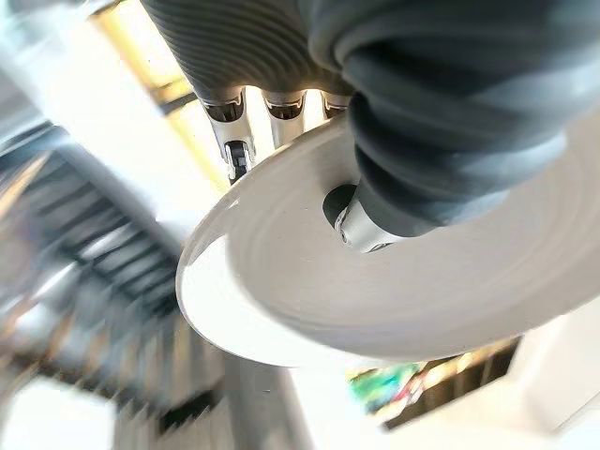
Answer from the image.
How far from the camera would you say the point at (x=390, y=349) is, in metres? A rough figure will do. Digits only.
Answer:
0.22
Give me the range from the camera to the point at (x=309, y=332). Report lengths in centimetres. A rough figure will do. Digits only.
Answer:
20
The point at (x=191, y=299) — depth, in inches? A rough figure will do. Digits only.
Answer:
6
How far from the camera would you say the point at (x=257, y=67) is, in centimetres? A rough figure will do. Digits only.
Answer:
8
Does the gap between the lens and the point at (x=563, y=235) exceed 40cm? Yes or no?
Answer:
no
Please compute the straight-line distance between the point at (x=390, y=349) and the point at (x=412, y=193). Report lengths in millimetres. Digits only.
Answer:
184
